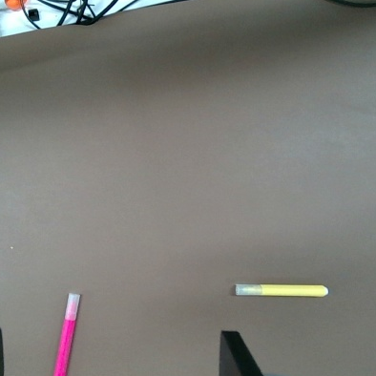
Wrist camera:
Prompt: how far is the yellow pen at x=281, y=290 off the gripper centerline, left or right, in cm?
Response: right: 22.0 centimeters

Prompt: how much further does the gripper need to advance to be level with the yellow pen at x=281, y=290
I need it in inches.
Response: about 14.2 inches

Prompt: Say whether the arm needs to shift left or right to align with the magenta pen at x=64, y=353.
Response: left

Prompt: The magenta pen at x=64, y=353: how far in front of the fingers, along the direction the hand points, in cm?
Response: about 33.6 centimeters

